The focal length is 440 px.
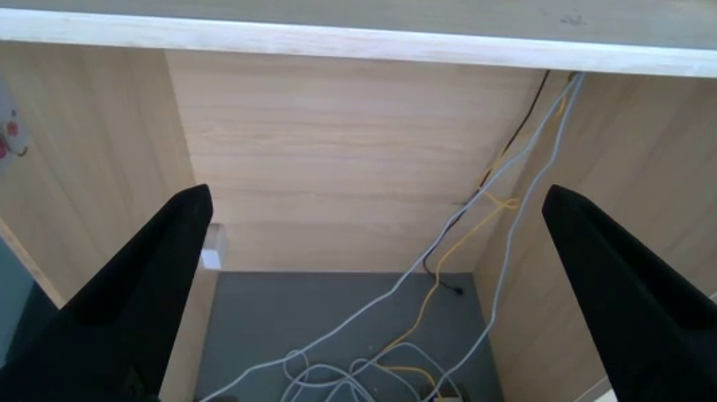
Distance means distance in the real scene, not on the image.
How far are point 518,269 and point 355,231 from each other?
1.403ft

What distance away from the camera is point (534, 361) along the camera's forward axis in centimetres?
101.3

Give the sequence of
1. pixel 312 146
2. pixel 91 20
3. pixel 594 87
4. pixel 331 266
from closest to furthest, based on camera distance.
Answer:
pixel 91 20 → pixel 594 87 → pixel 312 146 → pixel 331 266

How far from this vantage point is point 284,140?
97.2 cm

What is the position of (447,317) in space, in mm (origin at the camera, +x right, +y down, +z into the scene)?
(257, 337, 1271)

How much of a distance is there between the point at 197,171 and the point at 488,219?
750 millimetres

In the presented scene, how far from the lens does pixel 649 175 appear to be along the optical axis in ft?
2.325

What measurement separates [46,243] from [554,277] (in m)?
0.915

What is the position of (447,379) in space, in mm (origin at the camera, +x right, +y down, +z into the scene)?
(235, 473, 1153)

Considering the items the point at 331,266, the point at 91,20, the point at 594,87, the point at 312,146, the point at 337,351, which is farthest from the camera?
the point at 331,266

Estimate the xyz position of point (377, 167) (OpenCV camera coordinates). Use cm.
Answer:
(4.6, -7.7, 105.1)

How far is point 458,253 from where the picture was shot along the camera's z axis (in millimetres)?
1293

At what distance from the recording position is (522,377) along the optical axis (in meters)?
1.064

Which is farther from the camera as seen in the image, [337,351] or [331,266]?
[331,266]

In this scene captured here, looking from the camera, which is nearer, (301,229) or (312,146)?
(312,146)

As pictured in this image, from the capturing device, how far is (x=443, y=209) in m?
1.166

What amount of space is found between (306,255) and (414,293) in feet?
1.102

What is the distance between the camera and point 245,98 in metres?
0.887

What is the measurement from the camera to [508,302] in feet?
3.738

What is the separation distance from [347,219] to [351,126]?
29.8cm

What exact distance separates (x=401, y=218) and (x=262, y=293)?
1.499ft

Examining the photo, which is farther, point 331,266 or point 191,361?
point 331,266

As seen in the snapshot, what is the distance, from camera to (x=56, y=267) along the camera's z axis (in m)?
0.326
